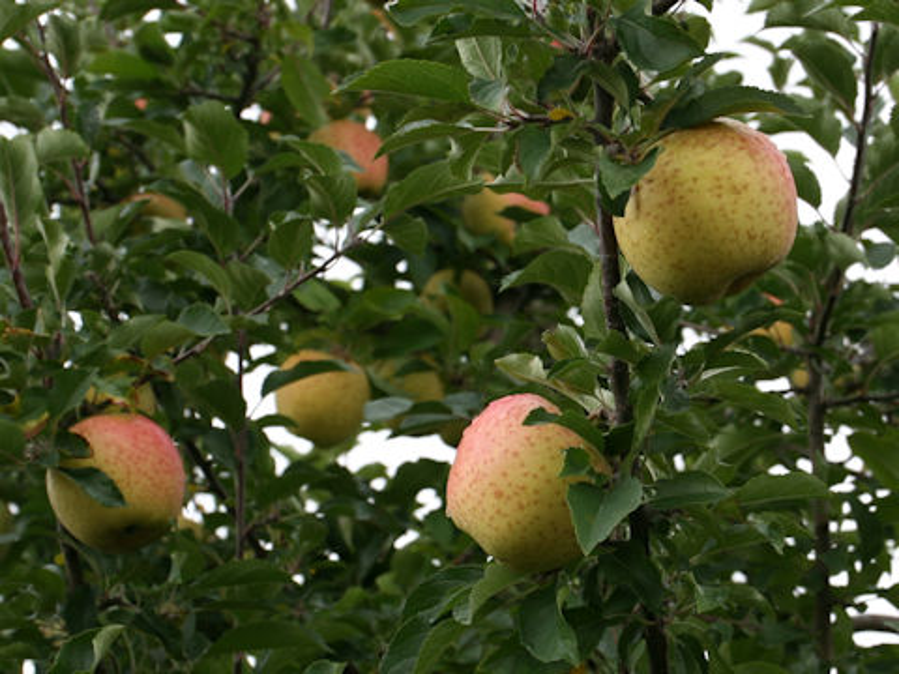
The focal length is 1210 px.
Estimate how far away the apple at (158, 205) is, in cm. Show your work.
Edge pixels: (128, 198), (187, 212)
Physical span ≈ 16.0 cm
Span in pixels = sqrt((187 - 128)^2 + (212 - 198)^2) = 61 px
Depth = focal length * physical span / span in pixels = 1210 * 16.0 / 61 = 317.4 cm
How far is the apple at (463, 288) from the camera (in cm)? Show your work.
Edge pixels: (423, 288), (493, 300)
Physical span ≈ 18.8 cm
Span in pixels = sqrt((493 - 423)^2 + (300 - 288)^2) = 71 px
Depth = focal length * physical span / span in pixels = 1210 * 18.8 / 71 = 320.4 cm
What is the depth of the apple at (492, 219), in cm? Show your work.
Edge pixels: (475, 194), (547, 215)
Physical span ≈ 19.0 cm
Span in pixels = sqrt((547 - 475)^2 + (215 - 194)^2) = 75 px
Depth = focal length * physical span / span in pixels = 1210 * 19.0 / 75 = 306.5 cm
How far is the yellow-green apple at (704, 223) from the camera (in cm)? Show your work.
Edge pixels: (708, 124), (707, 303)
Physical span ≈ 19.5 cm
Span in pixels = sqrt((708 - 707)^2 + (303 - 124)^2) = 179 px
Depth = focal length * physical span / span in pixels = 1210 * 19.5 / 179 = 131.8 cm
